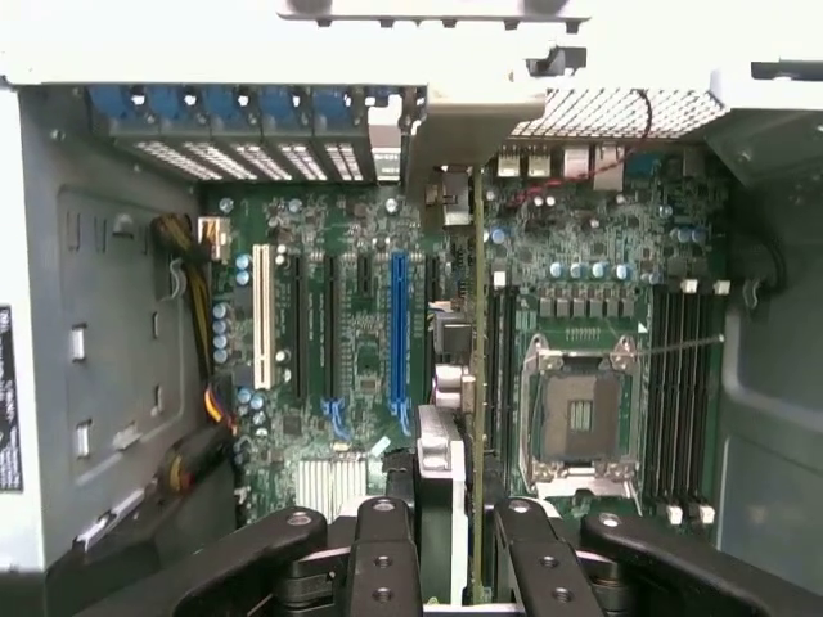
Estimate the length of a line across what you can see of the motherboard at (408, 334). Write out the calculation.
True size ≈ 31.4 cm
Edge pixels: (214, 338), (718, 330)
Size in pixels = √((718 - 214)² + (338 - 330)²) = 504 px
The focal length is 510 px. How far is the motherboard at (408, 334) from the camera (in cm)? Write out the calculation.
Depth = focal length × true size / size in pixels = 510 × 31.4 / 504 = 31.8 cm
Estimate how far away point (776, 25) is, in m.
0.326
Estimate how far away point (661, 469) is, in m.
0.321
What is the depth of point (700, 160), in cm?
28.5
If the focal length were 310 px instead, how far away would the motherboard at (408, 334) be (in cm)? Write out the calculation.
Depth = focal length × true size / size in pixels = 310 × 31.4 / 504 = 19.3 cm
